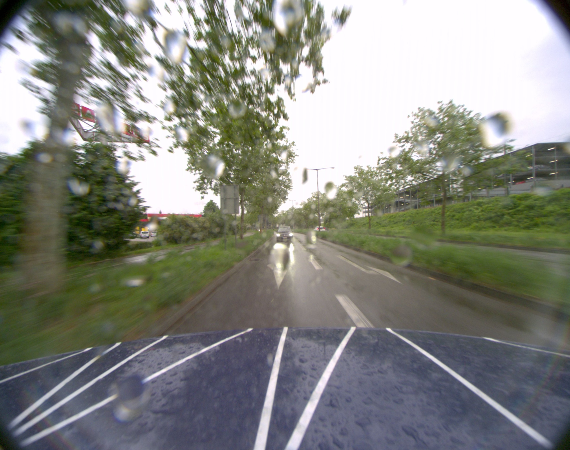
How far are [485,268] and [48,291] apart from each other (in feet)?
28.1

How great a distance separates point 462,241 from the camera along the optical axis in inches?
561

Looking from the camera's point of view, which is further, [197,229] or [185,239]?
[197,229]

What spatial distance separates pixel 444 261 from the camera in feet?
18.4

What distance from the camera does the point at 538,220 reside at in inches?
865

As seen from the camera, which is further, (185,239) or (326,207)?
(326,207)

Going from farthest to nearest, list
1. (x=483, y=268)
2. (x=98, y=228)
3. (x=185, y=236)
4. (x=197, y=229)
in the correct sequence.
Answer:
(x=197, y=229) > (x=185, y=236) > (x=98, y=228) > (x=483, y=268)

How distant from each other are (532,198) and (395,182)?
23799 mm

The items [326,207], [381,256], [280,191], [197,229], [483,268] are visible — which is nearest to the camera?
[483,268]

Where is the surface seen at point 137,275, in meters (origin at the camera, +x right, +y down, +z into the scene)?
(-5.24, 1.71, 7.06)

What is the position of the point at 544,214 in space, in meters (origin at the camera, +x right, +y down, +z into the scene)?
(28.78, -1.40, 22.27)

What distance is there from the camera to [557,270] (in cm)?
422

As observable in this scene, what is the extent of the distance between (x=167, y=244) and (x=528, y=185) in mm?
84415

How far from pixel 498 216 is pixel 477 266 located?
3293 centimetres

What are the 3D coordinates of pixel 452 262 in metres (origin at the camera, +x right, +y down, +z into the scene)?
(4.58, 0.97, 5.52)

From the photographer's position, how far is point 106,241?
10917 mm

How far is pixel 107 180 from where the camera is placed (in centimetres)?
1134

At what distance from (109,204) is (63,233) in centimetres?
233

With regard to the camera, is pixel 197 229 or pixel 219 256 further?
pixel 197 229

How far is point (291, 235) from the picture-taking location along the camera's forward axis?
74.8 feet

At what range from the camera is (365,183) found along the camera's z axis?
33.8m

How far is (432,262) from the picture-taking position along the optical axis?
6.19 meters

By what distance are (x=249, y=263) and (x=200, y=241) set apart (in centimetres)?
1804
